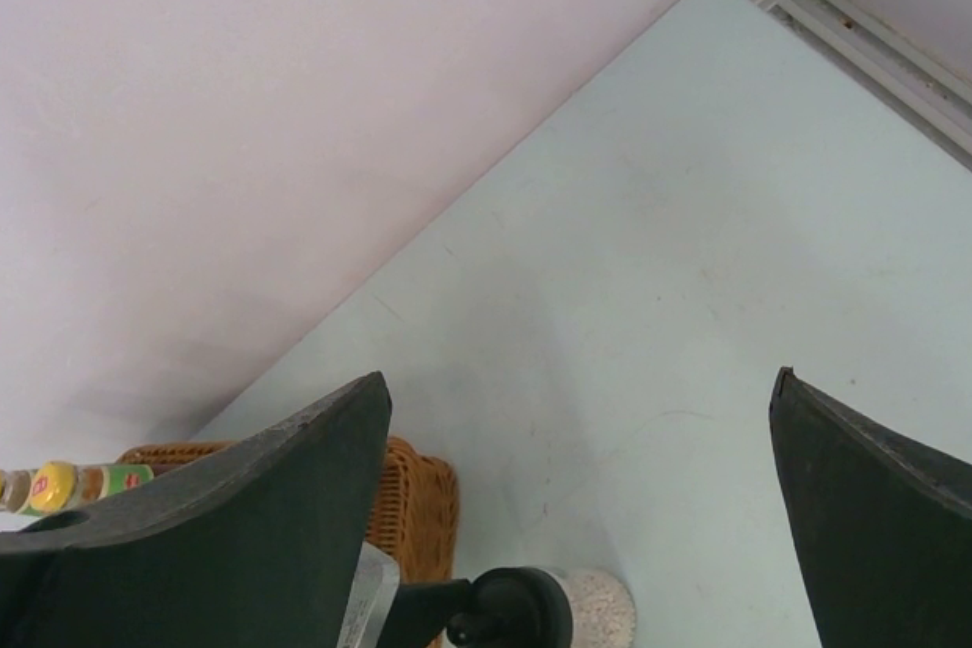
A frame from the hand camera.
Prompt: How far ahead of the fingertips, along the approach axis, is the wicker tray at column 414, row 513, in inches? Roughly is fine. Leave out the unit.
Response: 4

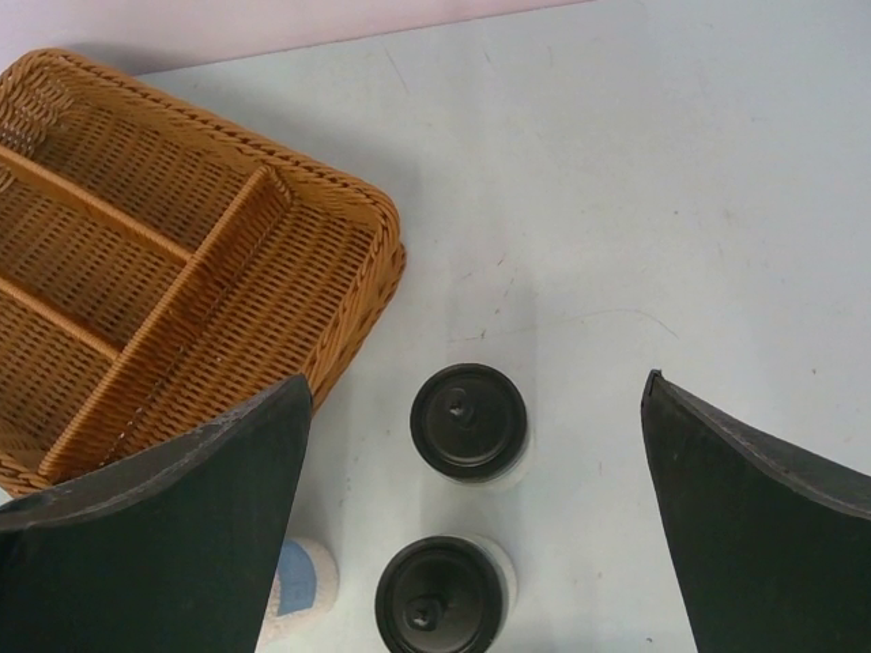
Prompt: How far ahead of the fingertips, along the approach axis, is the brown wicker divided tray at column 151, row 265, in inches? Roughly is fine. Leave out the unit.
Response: 10

